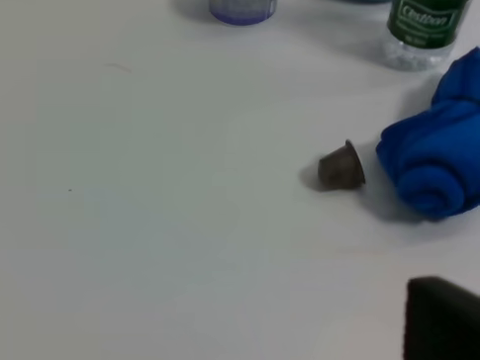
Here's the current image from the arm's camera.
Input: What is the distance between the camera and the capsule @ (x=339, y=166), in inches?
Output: Looks like 17.3 in.
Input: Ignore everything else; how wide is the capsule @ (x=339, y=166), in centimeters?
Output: I'd estimate 3.2 cm.
